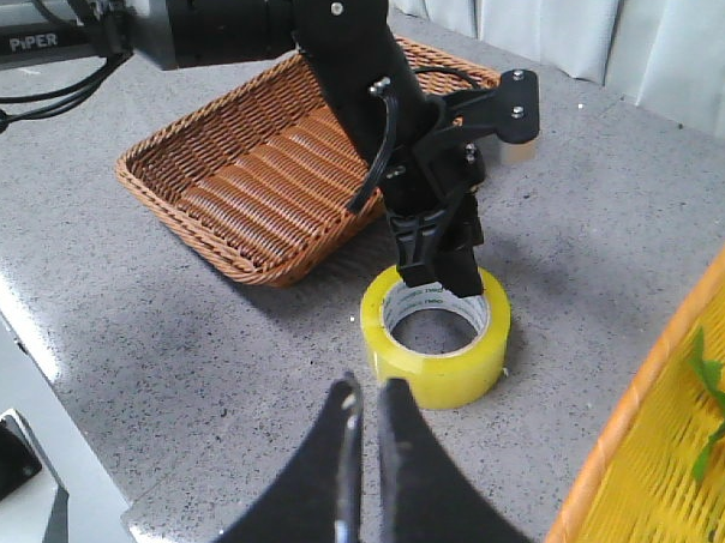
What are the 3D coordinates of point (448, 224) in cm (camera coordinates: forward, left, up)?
(37.6, -5.5, 3.0)

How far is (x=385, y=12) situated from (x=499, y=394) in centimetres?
27.6

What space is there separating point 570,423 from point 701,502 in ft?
0.287

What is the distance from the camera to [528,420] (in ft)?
1.385

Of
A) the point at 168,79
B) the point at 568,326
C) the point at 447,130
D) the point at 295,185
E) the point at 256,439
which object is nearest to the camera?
the point at 447,130

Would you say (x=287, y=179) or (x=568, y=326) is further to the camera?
(x=287, y=179)

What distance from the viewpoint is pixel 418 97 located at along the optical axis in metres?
0.338

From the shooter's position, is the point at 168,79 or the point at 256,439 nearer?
the point at 256,439

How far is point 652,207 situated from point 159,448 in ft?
1.530

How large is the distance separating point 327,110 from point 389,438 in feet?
2.024

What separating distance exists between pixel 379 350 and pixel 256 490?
127 millimetres

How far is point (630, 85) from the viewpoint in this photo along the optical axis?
0.642m

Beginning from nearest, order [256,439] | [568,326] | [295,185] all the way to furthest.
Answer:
[256,439] → [568,326] → [295,185]

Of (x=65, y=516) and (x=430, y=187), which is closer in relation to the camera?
(x=430, y=187)

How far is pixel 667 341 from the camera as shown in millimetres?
375

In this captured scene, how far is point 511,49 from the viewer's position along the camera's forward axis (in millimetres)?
723

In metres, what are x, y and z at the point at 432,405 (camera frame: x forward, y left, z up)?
(0.429, -0.051, -0.098)

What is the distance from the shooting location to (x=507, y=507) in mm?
386

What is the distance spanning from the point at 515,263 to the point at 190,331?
0.941 feet

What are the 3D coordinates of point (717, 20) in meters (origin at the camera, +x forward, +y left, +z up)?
(0.505, -0.305, 0.215)

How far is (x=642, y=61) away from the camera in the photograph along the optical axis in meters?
0.615

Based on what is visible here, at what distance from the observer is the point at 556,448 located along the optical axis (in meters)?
0.406

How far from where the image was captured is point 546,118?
639mm
